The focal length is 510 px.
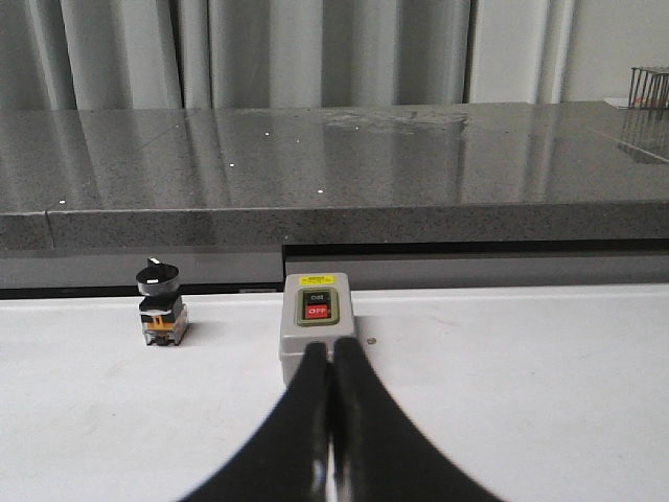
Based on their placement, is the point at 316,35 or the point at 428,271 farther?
the point at 316,35

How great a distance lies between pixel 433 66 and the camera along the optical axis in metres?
1.068

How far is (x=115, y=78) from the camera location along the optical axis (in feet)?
3.512

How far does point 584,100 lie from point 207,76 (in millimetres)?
772

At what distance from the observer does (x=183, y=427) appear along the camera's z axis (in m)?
0.364

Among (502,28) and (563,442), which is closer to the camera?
(563,442)

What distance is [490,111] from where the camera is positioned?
97.3 centimetres

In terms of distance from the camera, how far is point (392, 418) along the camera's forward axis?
8.1cm

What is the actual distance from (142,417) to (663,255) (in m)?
0.507

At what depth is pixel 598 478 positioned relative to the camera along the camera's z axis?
0.316 metres

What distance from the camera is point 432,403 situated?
38.1 cm

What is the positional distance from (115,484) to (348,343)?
0.921ft

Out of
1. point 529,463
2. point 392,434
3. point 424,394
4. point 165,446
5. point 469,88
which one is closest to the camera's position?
point 392,434

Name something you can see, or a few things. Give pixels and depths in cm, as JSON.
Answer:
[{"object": "grey box", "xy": [319, 325], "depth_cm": 39.0}, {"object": "black-knobbed switch", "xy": [160, 303], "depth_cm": 43.4}]

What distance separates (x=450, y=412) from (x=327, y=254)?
213 millimetres

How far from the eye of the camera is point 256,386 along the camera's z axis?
40.1 centimetres

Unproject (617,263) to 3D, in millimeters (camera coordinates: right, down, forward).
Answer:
(291, 24, 527)

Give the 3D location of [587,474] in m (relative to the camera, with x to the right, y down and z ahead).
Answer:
(0.158, 0.144, 0.319)
